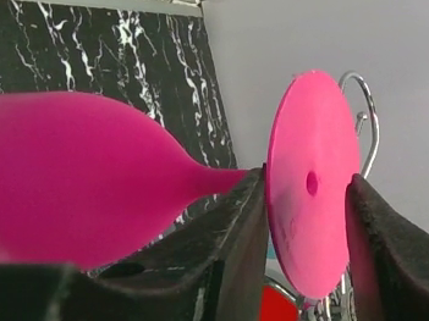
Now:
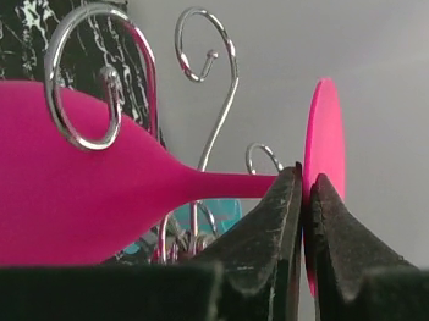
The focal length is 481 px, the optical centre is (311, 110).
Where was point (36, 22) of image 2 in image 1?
[129, 40]
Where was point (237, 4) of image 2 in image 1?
[312, 20]
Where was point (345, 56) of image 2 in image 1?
[419, 77]
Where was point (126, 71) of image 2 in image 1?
[203, 84]
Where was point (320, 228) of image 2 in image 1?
on the gripper
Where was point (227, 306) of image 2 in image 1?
on the gripper
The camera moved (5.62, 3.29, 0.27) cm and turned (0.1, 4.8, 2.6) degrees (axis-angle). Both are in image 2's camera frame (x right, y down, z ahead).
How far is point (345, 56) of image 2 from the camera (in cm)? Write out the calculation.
Same point in image 1: (419, 77)
Lens distortion: small
With the camera's turn undone = (419, 77) rotated by (-0.1, -4.8, -2.6) degrees = (376, 74)
Shift in x = 376 − 345 = 31 px
Pixels from centre = 376 − 311 = 65 px
Depth = (focal length × move right − pixels from centre × move ahead) / shift = (481 × 5.62 − 65 × 0.27) / 31 = (2703.22 − 17.55) / 31 = 2685.67 / 31 = 86.6 cm
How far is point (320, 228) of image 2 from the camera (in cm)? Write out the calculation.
Same point in image 1: it moves with the camera, so can't triangulate
Estimated depth ≈ 9.4 cm
